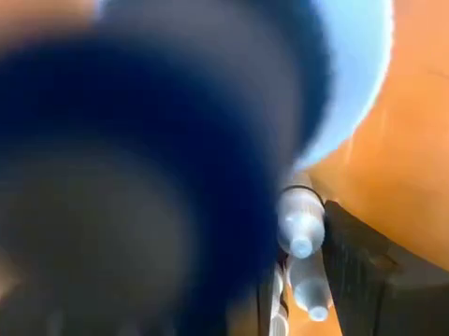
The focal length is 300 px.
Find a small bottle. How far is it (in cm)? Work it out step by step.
Position in the image: (301, 210)
Opposite edges: (279, 216), (323, 216)
Apparent size = 323 − 279 = 44 px
Actual size ≈ 1.4 cm
Distance = focal length × actual size ÷ apparent size = 300 × 1.4 ÷ 44 = 9.5 cm
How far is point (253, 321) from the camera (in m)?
0.071
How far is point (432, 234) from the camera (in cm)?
10.6
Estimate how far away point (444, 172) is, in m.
0.097
